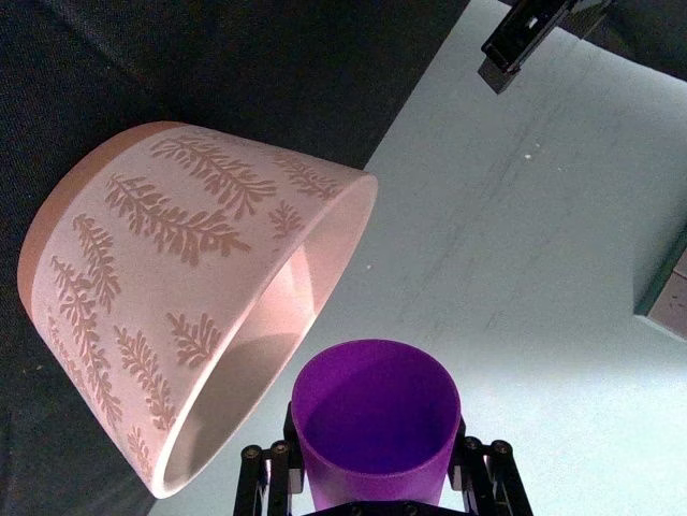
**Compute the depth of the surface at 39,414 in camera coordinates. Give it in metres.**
0.194m

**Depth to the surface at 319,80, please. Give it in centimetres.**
25.9cm

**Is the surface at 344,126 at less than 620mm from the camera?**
yes

